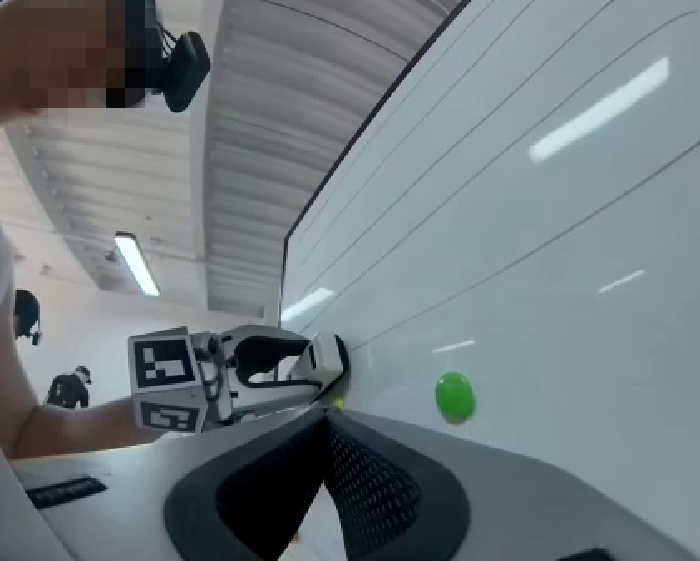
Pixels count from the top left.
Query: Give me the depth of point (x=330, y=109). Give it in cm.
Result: 147.2
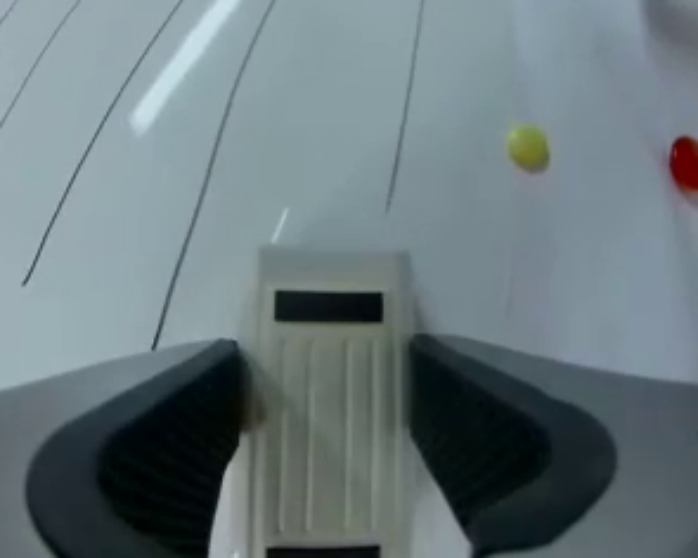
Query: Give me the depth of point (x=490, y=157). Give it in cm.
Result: 15.9
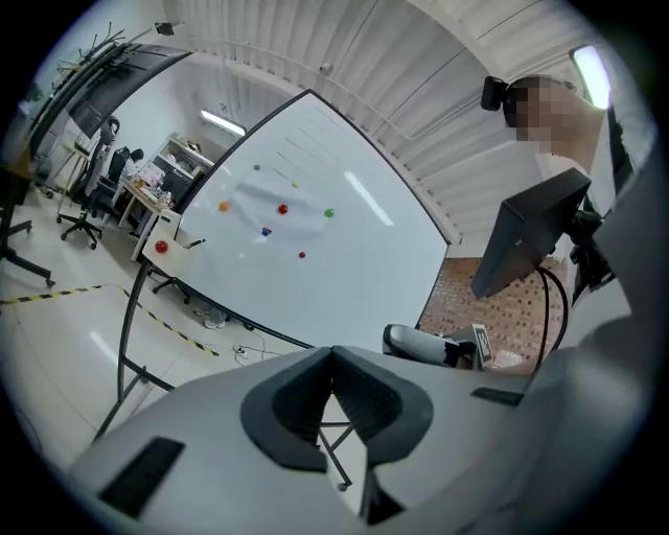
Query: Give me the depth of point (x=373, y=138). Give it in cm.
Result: 173.7
